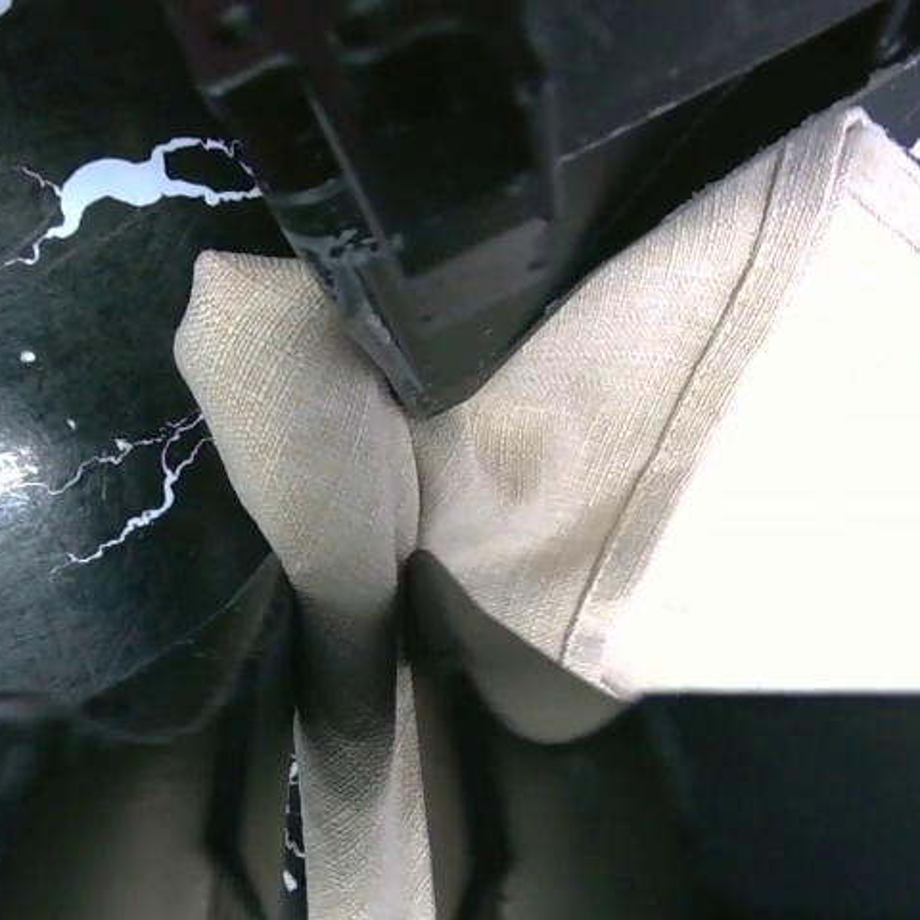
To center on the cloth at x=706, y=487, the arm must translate right.
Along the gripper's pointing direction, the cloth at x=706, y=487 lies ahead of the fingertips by 0.8 in.
